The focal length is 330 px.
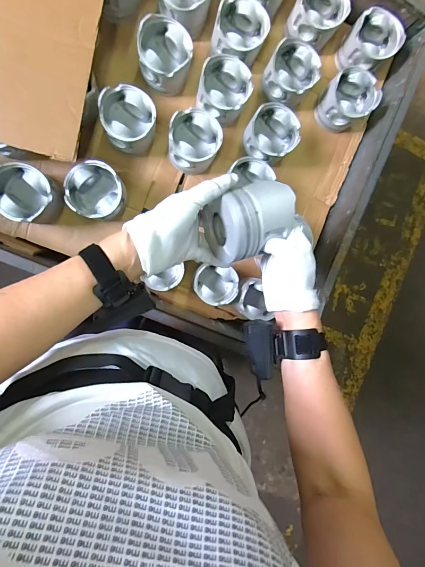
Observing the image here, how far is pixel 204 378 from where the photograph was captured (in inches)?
15.88

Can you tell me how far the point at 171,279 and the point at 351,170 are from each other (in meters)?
0.444

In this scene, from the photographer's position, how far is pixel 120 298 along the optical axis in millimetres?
361

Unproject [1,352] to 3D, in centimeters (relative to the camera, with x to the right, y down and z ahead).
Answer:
(-18.2, 5.9, 28.9)

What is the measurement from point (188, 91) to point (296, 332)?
532 millimetres

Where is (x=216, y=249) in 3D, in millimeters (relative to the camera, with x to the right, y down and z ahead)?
(5, -46, 449)

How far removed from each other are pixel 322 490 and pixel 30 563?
11.83 inches

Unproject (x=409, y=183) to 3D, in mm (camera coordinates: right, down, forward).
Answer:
(783, -399, 1315)

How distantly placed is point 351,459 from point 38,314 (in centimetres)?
34.9

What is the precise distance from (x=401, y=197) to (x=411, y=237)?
16.8 centimetres

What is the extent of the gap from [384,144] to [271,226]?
1.265 feet

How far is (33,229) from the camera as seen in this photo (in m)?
0.628

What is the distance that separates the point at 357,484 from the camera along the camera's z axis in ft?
1.131

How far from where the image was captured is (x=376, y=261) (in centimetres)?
134.8

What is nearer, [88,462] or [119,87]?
[88,462]

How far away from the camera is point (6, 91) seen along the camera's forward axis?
0.513 metres

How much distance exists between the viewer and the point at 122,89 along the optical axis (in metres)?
0.561

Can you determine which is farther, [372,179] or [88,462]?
[372,179]

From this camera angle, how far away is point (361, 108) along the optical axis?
0.658 m

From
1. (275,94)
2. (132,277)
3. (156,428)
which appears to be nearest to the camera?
(156,428)

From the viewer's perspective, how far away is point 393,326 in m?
1.549

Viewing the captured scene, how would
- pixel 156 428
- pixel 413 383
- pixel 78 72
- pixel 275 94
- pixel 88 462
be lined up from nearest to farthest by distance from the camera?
1. pixel 88 462
2. pixel 156 428
3. pixel 78 72
4. pixel 275 94
5. pixel 413 383

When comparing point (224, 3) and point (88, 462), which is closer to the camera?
point (88, 462)
